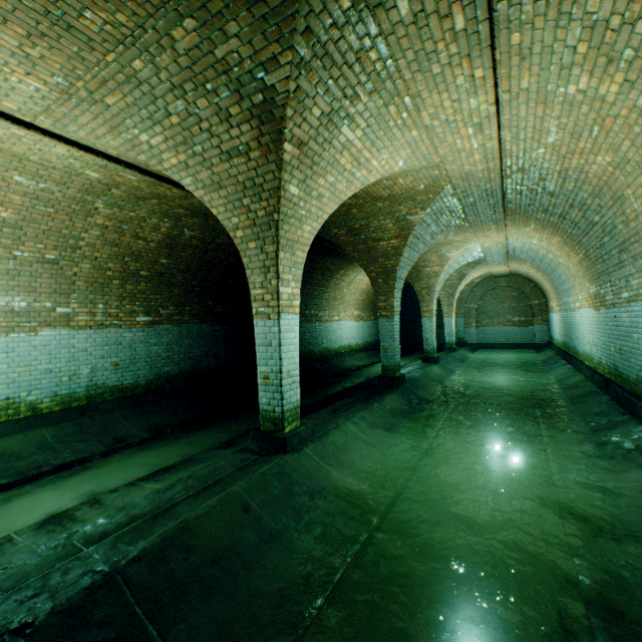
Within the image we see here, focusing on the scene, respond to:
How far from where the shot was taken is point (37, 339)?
609cm

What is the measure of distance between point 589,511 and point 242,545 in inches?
139

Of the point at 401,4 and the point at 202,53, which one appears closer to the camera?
the point at 401,4

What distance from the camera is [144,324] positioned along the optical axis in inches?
310

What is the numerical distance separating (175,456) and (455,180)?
7038 mm

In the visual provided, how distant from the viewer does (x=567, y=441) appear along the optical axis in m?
5.18

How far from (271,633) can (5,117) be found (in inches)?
232

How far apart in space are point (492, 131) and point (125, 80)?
451 cm

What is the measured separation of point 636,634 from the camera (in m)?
2.04

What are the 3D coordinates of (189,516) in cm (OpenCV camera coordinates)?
(-121, 179, 295)

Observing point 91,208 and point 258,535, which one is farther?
point 91,208

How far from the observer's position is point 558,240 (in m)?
8.60

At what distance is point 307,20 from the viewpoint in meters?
2.66

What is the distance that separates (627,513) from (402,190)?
582 centimetres

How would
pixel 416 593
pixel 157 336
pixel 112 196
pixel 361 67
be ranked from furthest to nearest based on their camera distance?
pixel 157 336
pixel 112 196
pixel 361 67
pixel 416 593

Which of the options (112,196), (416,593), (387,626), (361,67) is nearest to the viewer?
(387,626)

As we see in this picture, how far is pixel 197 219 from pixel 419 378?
7.56 m

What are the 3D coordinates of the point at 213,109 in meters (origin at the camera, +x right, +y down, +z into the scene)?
(-1.17, -2.28, 3.47)

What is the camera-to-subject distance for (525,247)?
11.5 m

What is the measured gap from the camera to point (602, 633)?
2.07m

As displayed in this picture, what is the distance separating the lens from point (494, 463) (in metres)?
4.82

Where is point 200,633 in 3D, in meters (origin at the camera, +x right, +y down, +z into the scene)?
(-0.80, 2.07, 2.12)
